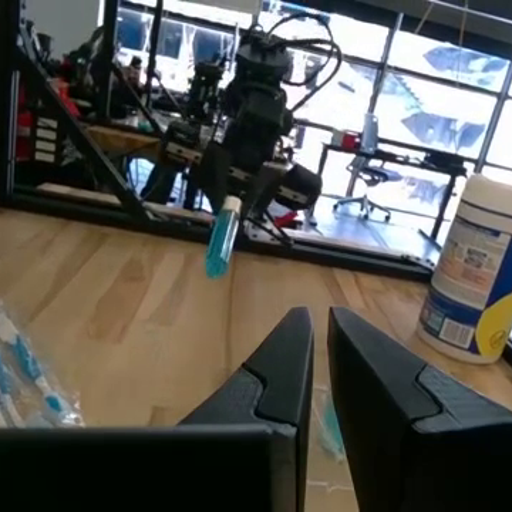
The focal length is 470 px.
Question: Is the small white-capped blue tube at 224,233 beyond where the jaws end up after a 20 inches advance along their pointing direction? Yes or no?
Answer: no

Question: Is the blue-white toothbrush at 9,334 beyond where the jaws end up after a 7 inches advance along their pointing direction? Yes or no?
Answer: yes

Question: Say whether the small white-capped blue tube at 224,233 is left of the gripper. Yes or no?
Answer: yes

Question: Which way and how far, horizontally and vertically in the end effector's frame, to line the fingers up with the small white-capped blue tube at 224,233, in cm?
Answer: 6.6 centimetres to the left; 8.0 centimetres down

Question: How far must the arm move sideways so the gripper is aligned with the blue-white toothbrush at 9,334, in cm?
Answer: 24.7 centimetres to the left

